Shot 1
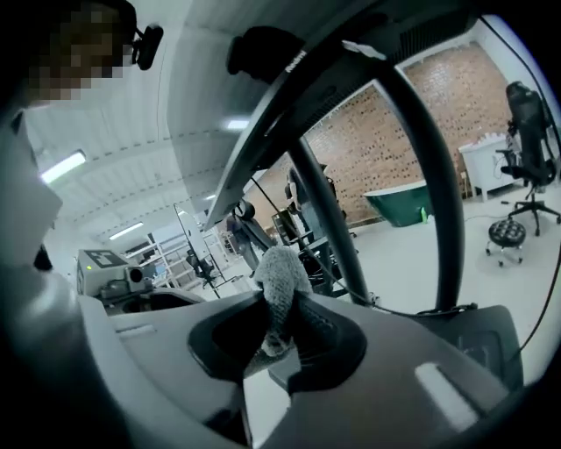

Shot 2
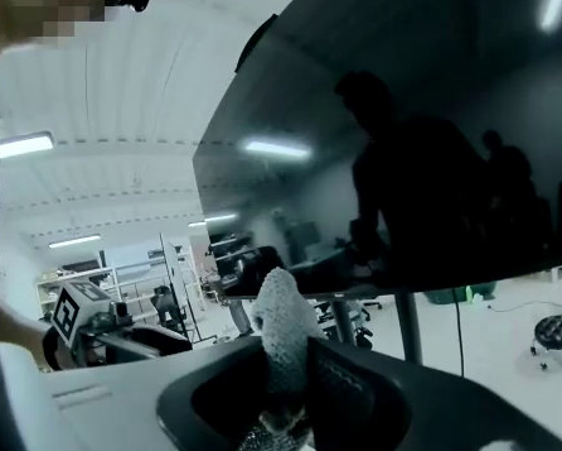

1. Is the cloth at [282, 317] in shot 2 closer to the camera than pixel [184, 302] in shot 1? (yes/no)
Yes.
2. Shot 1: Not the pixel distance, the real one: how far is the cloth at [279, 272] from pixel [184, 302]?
About 0.5 ft.
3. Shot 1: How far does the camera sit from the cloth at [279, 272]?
About 0.3 ft.
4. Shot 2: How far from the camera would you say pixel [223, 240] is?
About 2.4 ft.
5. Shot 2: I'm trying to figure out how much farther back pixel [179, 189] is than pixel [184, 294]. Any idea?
About 4.6 ft.
